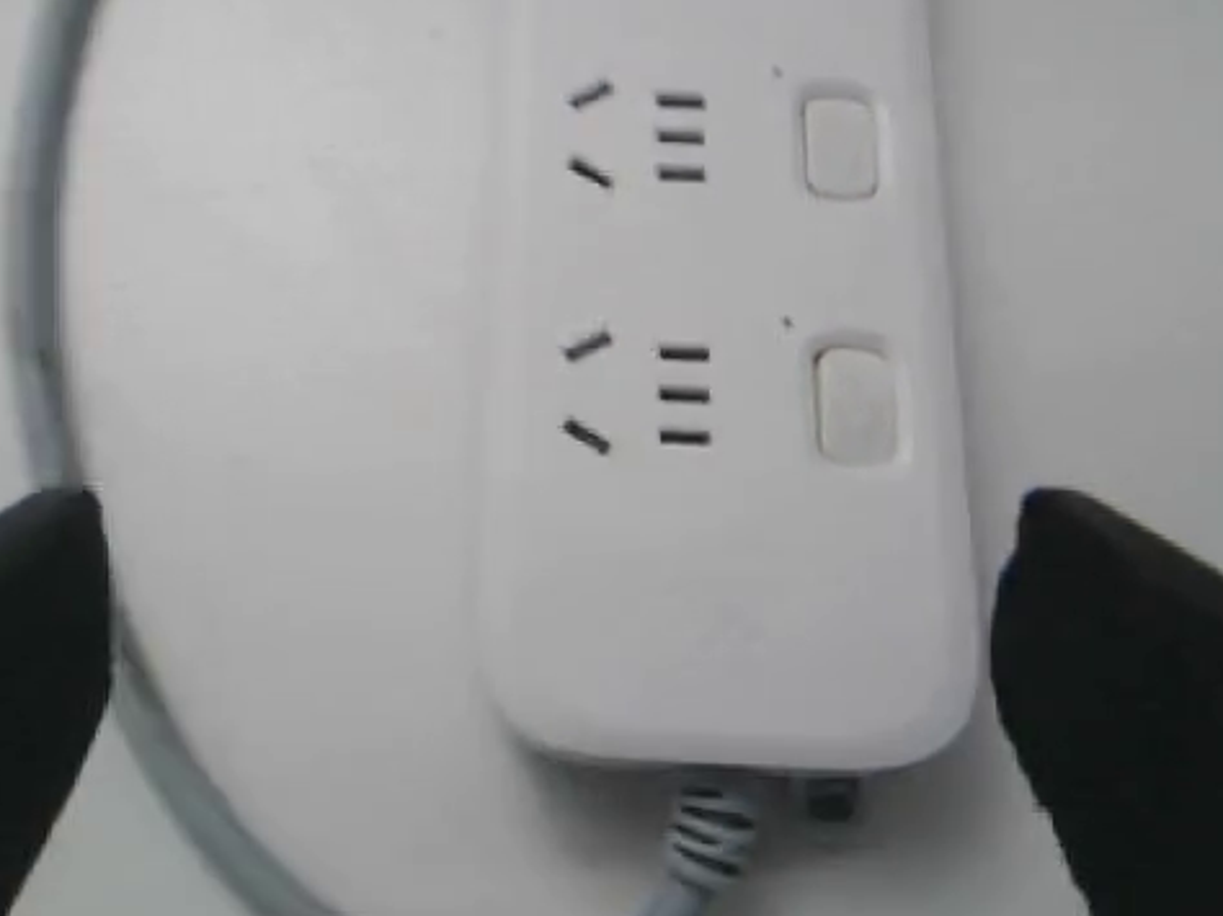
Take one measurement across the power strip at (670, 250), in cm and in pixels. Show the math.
Physical size ≈ 7.1 cm
Edge pixels: (491, 250), (943, 250)
Size in pixels = 943 - 491 = 452 px
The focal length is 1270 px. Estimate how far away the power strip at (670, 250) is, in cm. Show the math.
Depth = focal length * physical size / size in pixels = 1270 * 7.1 / 452 = 19.9 cm
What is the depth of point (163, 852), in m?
0.205
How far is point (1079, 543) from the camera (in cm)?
10.7
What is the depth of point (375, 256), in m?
0.225
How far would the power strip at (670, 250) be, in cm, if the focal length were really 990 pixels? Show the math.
Depth = focal length * physical size / size in pixels = 990 * 7.1 / 452 = 15.6 cm
